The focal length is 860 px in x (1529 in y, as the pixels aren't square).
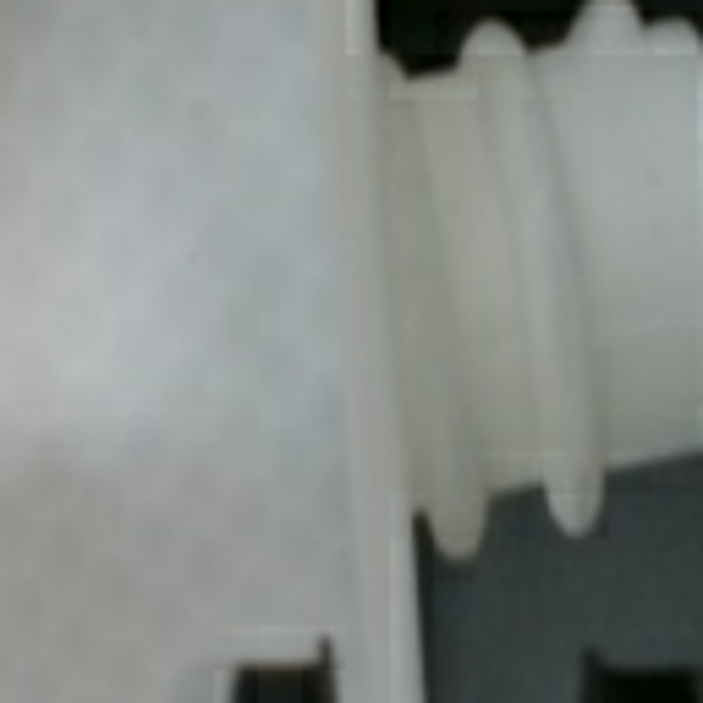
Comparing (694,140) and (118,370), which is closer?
(694,140)

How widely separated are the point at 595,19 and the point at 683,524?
5.3 centimetres

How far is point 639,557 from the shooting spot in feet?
0.365

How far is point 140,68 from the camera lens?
9.7 centimetres

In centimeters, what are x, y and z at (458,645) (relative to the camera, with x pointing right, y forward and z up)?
(1.4, 11.4, -2.2)

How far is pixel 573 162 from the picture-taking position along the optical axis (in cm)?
6.7

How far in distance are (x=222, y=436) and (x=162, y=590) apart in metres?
0.014

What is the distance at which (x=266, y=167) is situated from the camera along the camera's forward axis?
0.099 m

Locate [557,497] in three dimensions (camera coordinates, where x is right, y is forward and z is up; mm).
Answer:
(17, 71, -7)

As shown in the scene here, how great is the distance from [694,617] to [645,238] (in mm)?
57

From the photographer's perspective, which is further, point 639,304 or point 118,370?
point 118,370

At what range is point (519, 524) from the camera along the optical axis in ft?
0.362

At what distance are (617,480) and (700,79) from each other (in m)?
0.046

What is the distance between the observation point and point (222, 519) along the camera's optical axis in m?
0.108

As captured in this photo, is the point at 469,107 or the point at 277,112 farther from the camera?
the point at 277,112

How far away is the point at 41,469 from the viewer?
107mm

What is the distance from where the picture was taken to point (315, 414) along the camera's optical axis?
0.346ft

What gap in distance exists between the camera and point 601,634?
0.113 metres

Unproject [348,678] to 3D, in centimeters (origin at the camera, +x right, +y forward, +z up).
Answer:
(0.0, 11.3, -2.4)

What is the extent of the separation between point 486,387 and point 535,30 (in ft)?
0.124
